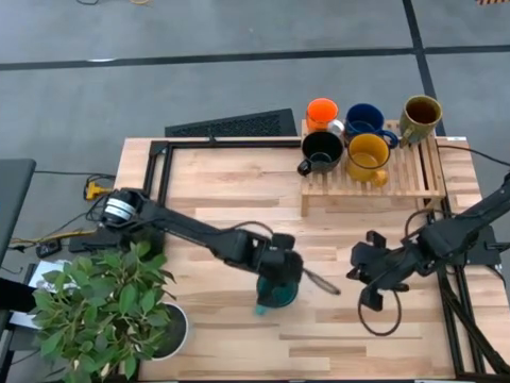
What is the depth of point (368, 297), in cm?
70.9
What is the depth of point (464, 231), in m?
0.64
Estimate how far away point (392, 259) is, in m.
0.63
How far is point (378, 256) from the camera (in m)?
0.73
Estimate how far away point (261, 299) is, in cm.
81.6
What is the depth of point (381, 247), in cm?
79.6
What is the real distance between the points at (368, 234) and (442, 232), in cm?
19.2
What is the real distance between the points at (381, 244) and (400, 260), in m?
0.18
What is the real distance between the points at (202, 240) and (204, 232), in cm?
1.8
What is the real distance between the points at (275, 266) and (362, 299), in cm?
19.6
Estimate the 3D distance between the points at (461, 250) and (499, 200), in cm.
30.5
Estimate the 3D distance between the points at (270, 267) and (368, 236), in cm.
24.6
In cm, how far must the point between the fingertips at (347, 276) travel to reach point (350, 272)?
1.6
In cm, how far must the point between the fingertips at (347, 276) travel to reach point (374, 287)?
10.4
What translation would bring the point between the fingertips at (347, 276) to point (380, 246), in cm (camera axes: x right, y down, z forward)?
7.1, -7.9, -3.9
